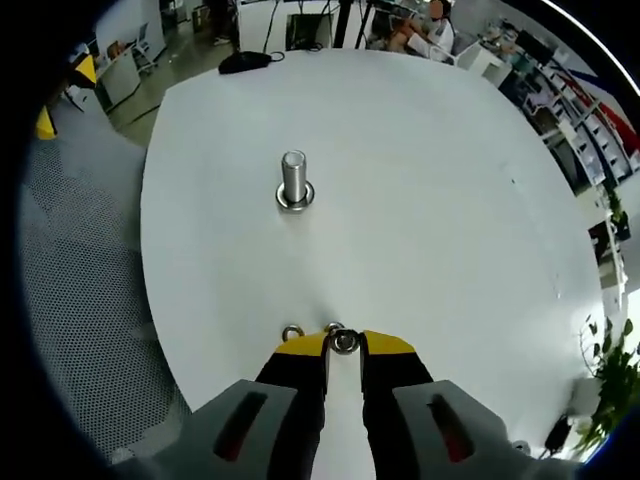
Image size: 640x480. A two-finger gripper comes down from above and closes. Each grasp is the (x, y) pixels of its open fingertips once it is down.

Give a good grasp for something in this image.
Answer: [[271, 182], [317, 183]]

